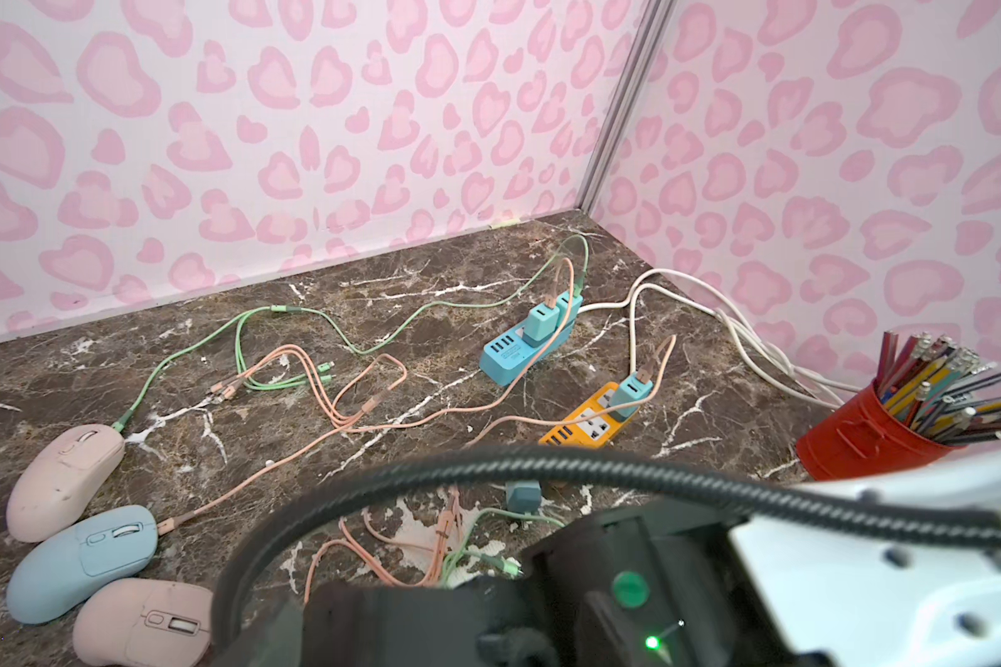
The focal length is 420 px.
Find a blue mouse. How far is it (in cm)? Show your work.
Location: (103, 549)
Edge pixels: (62, 530), (96, 590)
Size in the image = √((96 - 62)² + (590 - 530)²) = 69 px
Physical size ≈ 5.7 cm
Distance from the camera = focal length · physical size / size in the image = 420 · 5.7 / 69 = 34.7 cm
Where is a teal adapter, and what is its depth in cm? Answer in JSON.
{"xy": [509, 350], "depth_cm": 56.5}
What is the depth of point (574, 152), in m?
0.84
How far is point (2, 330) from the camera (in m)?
0.53
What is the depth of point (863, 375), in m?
0.64
